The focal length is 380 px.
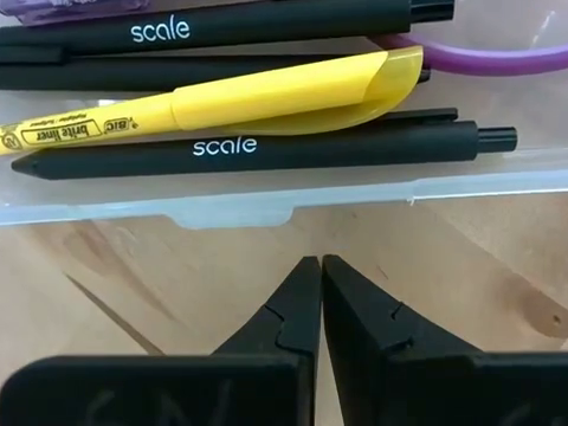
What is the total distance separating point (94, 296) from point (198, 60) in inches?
3.01

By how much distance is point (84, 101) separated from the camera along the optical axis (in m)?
0.116

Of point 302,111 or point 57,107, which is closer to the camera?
point 302,111

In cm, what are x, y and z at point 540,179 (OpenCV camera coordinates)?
(6.7, -0.9, 9.8)

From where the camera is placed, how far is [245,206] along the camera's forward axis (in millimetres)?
111

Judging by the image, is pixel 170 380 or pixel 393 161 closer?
pixel 170 380

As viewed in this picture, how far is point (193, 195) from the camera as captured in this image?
113 mm

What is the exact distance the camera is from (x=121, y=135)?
0.108 m

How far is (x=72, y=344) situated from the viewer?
12.1 centimetres

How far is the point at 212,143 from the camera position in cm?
10.4

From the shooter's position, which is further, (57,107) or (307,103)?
(57,107)

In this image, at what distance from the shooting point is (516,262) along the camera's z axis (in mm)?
99

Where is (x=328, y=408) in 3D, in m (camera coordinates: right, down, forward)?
(0.012, 0.055, 0.107)

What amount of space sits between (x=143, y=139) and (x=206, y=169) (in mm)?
22

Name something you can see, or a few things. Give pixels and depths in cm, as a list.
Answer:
- yellow highlighter [199,108]: 9.8 cm
- purple scissors handle [555,53]: 8.9 cm
- tray [270,197]: 11.0 cm

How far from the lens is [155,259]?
115 millimetres

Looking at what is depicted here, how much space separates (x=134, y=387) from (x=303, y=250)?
0.076m

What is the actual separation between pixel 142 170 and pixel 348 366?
7.6 cm
